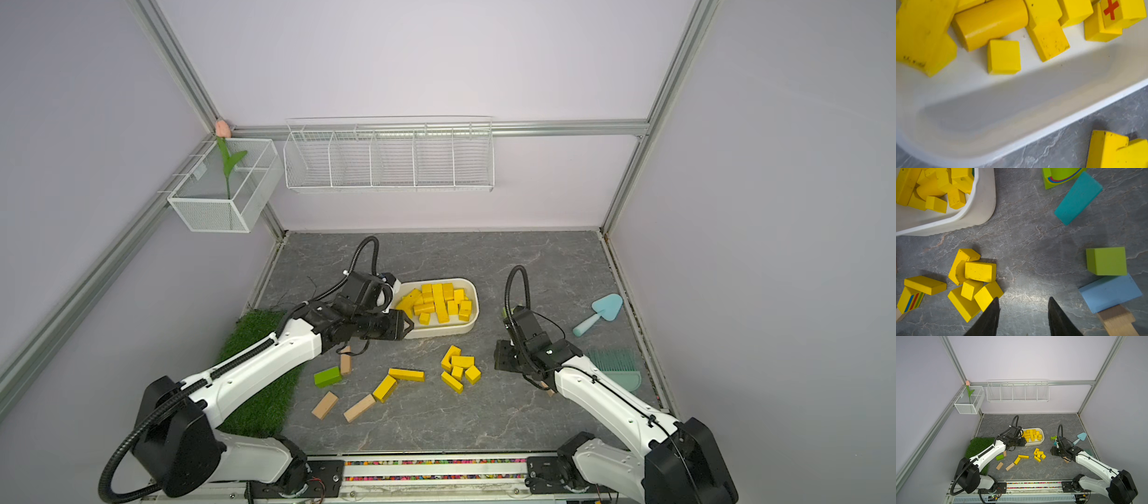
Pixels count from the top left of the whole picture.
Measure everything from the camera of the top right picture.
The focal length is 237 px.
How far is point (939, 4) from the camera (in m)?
0.168
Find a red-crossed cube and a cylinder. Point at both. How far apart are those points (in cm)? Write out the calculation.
Red-crossed cube: at (1122, 6), depth ≈ 21.5 cm
Cylinder: at (989, 20), depth ≈ 19.8 cm
Offset across the image ≈ 11.8 cm
Depth offset = 21.5 - 19.8 = 1.7 cm
Total distance = sqrt(offset across the image^2 + depth offset^2) = sqrt(11.8^2 + 1.7^2) = 11.9 cm
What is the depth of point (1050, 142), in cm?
24.4
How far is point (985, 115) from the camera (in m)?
0.219
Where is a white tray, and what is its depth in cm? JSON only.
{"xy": [966, 119], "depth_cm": 21.2}
